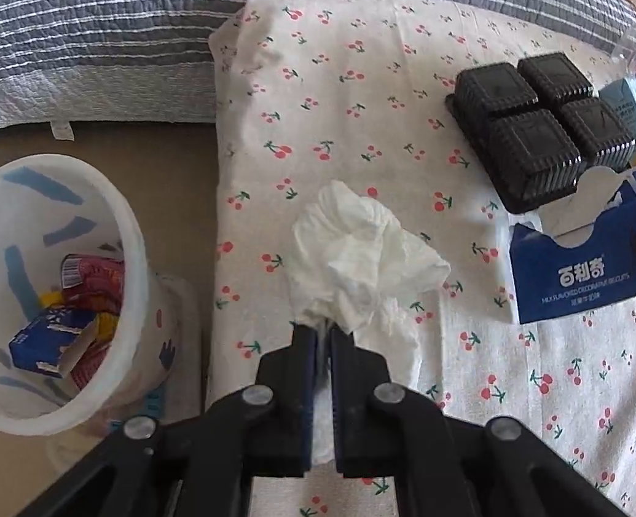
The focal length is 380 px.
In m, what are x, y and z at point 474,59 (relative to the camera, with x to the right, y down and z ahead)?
(0.143, -0.178, 0.288)

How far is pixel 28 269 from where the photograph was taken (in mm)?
282

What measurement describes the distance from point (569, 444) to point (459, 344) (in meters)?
0.102

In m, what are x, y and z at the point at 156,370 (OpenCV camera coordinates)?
(-0.138, 0.099, 0.296)

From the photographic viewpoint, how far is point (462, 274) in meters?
0.205

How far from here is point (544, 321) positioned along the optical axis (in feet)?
0.652

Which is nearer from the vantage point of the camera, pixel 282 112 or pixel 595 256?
pixel 595 256

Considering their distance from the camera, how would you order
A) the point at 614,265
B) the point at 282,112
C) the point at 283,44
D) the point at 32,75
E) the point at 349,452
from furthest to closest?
the point at 32,75 → the point at 283,44 → the point at 282,112 → the point at 614,265 → the point at 349,452

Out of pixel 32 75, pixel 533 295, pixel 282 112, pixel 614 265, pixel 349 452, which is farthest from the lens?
pixel 32 75

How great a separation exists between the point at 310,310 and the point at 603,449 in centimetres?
21.6

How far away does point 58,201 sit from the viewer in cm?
24.9

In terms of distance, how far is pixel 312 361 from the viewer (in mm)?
97

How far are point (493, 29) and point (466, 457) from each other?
0.398 m

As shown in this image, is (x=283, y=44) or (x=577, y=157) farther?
(x=283, y=44)

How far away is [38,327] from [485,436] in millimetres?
347

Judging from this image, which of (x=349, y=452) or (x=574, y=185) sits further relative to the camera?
(x=574, y=185)

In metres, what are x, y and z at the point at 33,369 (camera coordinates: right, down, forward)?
(-0.237, 0.099, 0.241)

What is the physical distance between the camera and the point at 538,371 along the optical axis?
0.186 m

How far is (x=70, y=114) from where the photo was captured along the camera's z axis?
0.467 m

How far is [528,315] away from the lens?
0.190 m

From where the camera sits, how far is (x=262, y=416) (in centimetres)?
7.6

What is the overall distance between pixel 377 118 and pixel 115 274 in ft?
0.819

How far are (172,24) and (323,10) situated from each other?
19.3 centimetres
